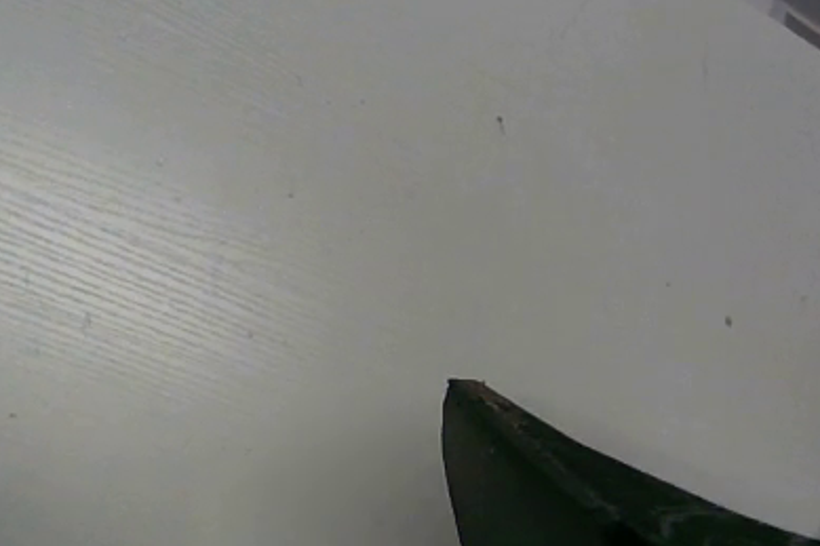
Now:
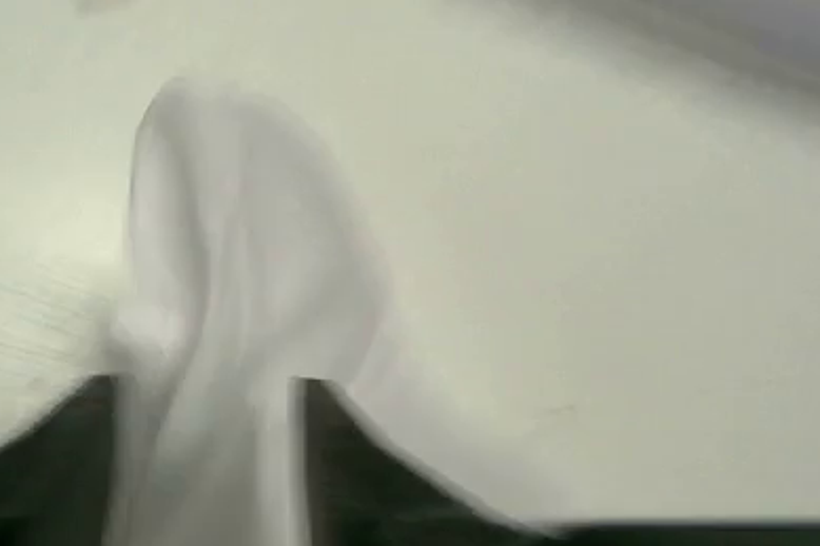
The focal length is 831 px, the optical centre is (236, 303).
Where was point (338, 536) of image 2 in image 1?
on the gripper
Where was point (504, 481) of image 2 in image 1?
[450, 164]
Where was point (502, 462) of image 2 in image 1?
[449, 151]
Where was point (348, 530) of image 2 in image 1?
on the gripper
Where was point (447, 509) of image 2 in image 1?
on the gripper
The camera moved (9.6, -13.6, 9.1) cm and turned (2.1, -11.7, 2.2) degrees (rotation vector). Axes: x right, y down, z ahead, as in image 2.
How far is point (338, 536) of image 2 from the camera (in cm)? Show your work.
Match in image 1: it moves with the camera, so can't triangulate
Estimated depth ~ 7.9 cm
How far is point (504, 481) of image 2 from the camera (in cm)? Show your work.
Match in image 1: (450, 164)
Lens distortion: small
Without the rotation = (450, 164) rotated by (-2.1, 11.7, -2.2) degrees = (636, 174)
Parallax in y = 174 - 481 = -307 px
Pixels from centre = 174 - 303 = -129 px
Depth = (focal length * move down - pixels from centre * move ahead) / parallax = (831 * (-13.6) - (-129) * 9.1) / (-307) = (-11301.6 - (-1173.9)) / (-307) = -10127.7 / (-307) = 33.0 cm
